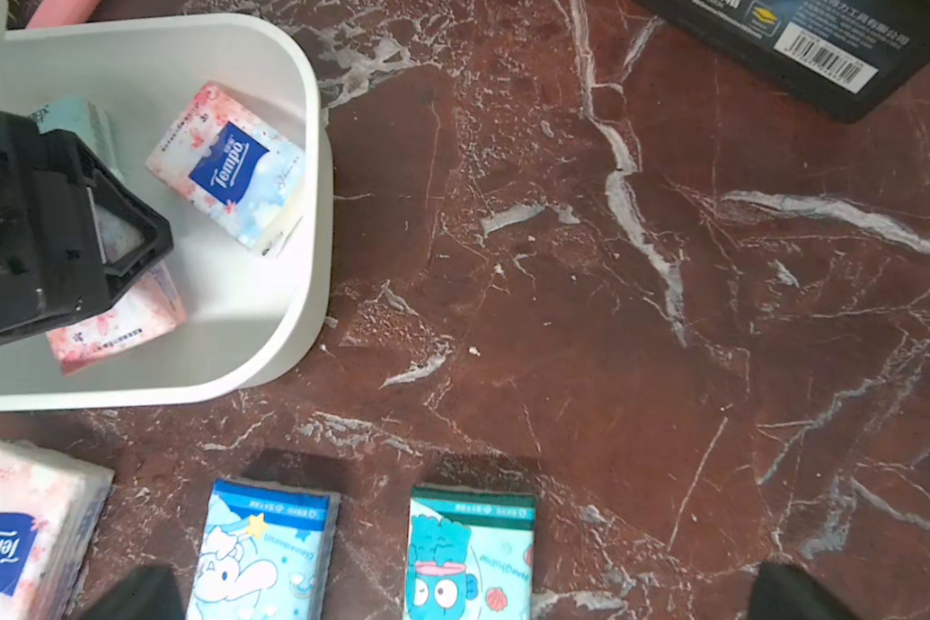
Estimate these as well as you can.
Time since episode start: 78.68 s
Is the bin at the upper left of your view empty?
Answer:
No, it isn't.
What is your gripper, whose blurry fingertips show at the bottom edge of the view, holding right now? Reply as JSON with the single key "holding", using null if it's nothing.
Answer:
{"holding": null}
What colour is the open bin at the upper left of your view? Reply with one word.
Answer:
White
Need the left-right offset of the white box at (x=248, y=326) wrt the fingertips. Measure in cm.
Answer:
10.8cm left.
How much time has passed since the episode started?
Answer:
78.68 s have passed since the episode started.
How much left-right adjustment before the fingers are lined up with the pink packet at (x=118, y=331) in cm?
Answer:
16.1cm left.
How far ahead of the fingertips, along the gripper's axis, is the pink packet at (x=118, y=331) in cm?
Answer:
17.2cm.
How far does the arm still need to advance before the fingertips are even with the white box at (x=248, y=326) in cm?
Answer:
19.1cm.
